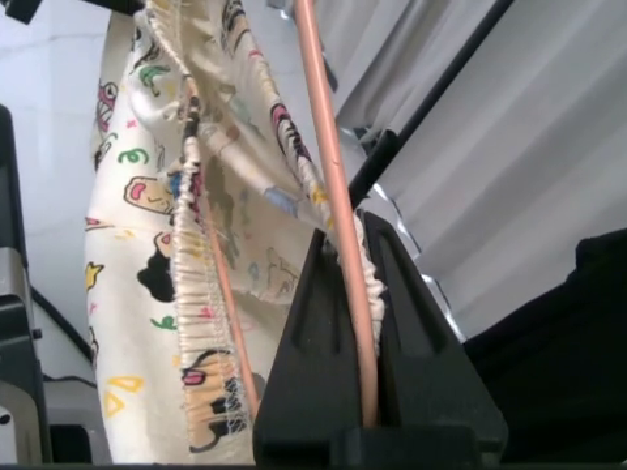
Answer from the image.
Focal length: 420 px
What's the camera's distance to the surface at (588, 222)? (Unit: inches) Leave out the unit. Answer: 45.5
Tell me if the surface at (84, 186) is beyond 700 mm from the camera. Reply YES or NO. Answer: YES
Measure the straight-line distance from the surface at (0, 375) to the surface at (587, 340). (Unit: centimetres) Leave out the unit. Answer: 57.5
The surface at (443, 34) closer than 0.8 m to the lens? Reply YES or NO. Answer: NO
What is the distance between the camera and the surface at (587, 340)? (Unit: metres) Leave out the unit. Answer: 0.461
